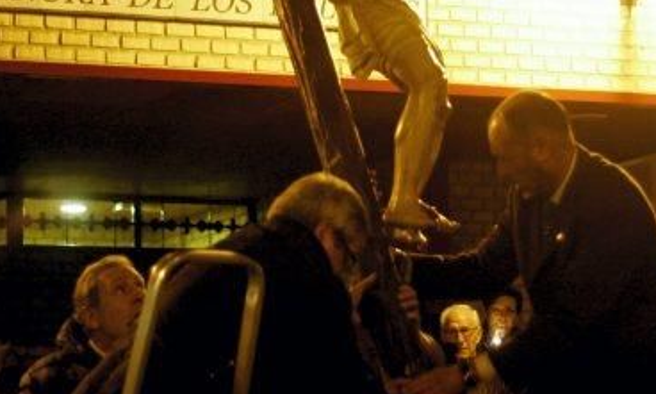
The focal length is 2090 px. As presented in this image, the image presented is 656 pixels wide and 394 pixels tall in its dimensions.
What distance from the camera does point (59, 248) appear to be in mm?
19901

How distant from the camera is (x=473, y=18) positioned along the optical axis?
1631 centimetres

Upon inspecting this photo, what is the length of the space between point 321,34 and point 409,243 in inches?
39.6

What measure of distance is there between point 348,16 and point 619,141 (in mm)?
9279

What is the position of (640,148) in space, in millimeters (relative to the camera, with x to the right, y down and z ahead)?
(2845, -435, 18882)

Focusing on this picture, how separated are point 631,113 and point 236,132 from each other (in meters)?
3.32

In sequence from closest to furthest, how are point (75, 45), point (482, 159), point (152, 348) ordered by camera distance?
point (152, 348)
point (75, 45)
point (482, 159)

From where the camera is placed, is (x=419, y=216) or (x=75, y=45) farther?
(x=75, y=45)

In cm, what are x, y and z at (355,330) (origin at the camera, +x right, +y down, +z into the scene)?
(10, 47, 744)

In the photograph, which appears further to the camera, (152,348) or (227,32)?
(227,32)

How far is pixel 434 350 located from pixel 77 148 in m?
10.3

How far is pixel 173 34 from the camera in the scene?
15.5 m

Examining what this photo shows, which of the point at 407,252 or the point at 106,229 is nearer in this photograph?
the point at 407,252

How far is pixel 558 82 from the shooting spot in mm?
16524

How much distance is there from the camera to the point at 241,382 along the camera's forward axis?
6654mm

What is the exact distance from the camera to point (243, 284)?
23.2 feet

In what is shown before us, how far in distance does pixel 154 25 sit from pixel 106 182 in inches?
187

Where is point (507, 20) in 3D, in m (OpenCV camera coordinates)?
(1.41, -1.39, 16.40)

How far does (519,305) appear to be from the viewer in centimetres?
1548

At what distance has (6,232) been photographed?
19860mm

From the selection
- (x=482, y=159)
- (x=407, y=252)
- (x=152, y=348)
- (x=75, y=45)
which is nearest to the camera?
(x=152, y=348)

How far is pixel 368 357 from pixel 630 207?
1181 mm

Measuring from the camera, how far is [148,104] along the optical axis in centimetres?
1645
